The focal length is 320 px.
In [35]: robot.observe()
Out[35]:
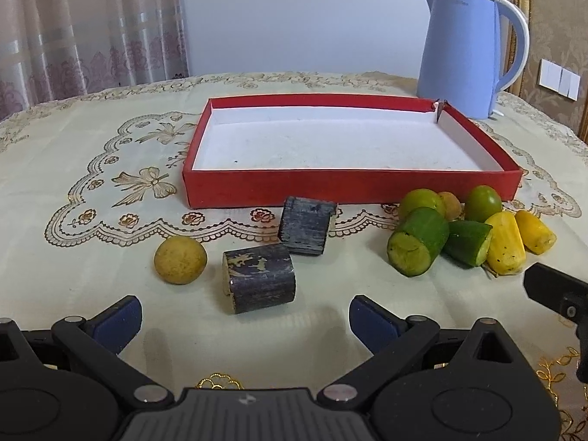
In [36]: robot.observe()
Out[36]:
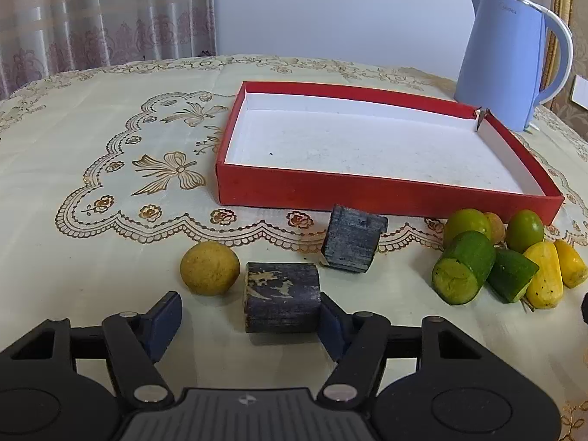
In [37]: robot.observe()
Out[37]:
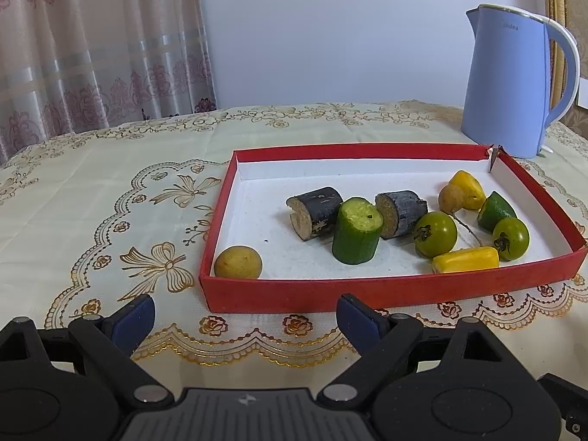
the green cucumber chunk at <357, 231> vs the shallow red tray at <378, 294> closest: shallow red tray
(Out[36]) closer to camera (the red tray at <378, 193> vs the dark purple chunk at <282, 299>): dark purple chunk
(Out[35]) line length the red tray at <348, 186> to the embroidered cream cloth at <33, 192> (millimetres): 318
